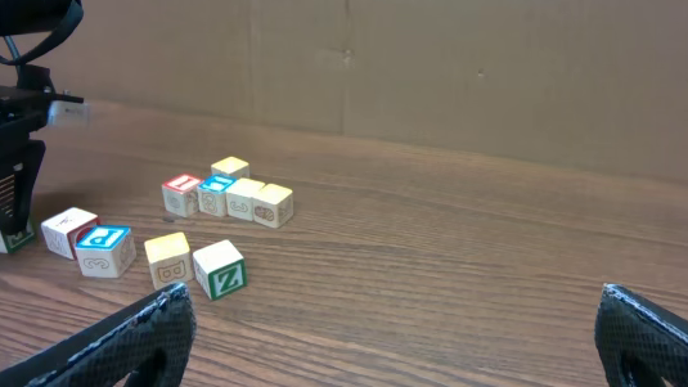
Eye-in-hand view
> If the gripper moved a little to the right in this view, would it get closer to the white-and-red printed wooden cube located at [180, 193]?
No
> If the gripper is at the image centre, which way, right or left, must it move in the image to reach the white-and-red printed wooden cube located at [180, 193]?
Left
